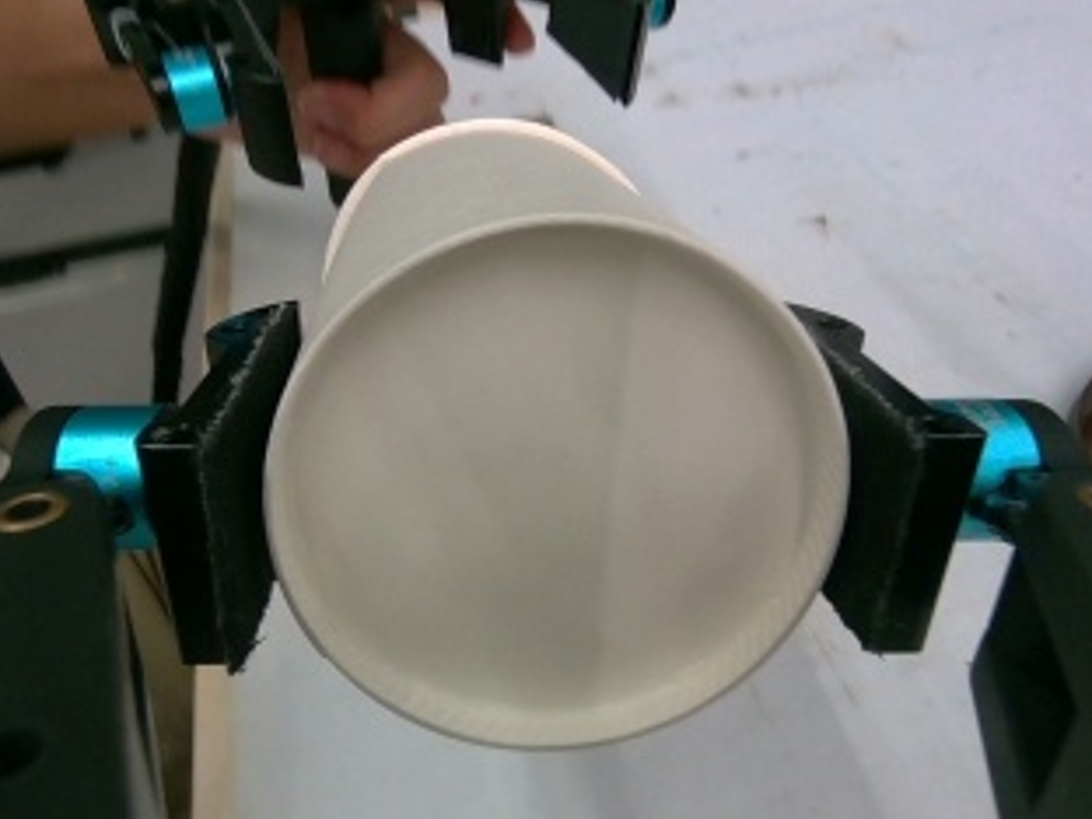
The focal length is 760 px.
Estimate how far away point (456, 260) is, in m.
0.068
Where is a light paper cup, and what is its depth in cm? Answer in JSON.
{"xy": [554, 470], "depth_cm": 7.5}
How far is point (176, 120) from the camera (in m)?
0.158
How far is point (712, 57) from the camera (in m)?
0.431
